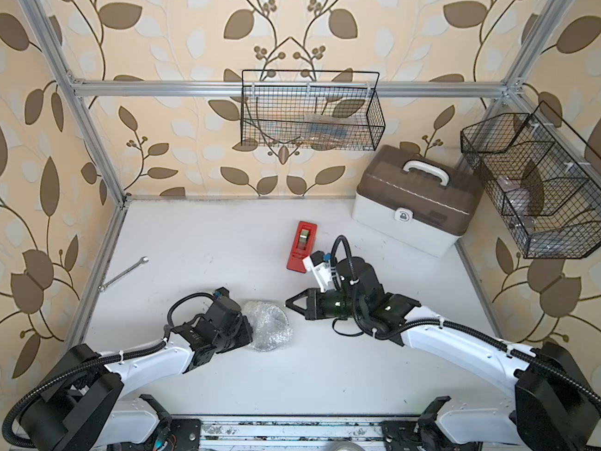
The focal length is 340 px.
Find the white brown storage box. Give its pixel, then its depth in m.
(425, 206), 0.927 m
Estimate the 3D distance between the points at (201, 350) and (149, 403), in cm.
15.6
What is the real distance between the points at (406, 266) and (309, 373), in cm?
45.6
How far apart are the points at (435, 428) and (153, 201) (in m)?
1.039
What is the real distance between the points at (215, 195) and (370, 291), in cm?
77.5
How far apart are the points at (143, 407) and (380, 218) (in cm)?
78.8
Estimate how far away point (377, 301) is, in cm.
64.2
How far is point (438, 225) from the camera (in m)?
0.958
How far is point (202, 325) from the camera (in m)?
0.694
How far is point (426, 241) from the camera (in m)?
0.974
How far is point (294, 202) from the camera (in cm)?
122.9
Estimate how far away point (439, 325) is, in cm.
53.7
